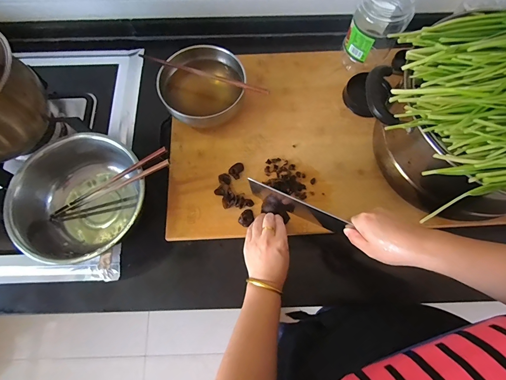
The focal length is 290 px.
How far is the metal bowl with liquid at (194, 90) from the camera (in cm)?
53.3
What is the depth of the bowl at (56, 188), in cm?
46.0
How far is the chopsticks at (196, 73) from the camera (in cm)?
50.3
